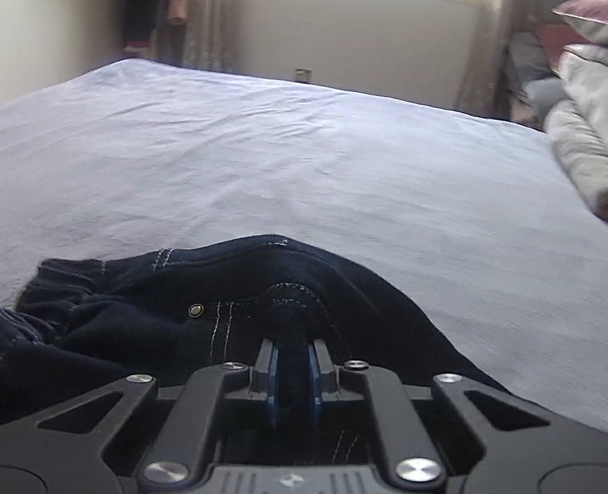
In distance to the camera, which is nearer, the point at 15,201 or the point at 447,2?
the point at 15,201

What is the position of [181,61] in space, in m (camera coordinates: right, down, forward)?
(-0.655, -1.002, 2.091)

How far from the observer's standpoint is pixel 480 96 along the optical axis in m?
1.941

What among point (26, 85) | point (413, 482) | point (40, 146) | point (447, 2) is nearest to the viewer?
point (413, 482)

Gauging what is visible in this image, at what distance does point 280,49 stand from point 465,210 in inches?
76.02

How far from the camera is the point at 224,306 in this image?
0.157 metres

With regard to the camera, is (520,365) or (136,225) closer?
(520,365)

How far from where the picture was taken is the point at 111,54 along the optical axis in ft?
6.575

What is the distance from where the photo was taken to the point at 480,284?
0.422 metres

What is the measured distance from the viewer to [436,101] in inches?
83.49

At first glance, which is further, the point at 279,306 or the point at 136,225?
the point at 136,225

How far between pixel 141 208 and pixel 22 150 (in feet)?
1.181

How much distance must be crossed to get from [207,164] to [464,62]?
1.880 meters

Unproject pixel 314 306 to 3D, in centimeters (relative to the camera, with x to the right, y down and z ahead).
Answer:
(0.4, 2.1, 15.2)

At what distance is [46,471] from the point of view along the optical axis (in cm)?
5.0

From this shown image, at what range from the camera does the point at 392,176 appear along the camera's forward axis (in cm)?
66.6

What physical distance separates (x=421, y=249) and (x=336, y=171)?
0.234m

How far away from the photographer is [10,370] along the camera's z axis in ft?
0.417

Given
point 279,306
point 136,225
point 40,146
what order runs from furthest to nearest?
point 40,146 → point 136,225 → point 279,306

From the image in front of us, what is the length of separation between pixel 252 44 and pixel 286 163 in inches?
72.25

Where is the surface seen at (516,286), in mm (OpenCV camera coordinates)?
(231, 43, 425)

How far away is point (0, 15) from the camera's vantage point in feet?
4.120

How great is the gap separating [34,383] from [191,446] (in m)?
0.105
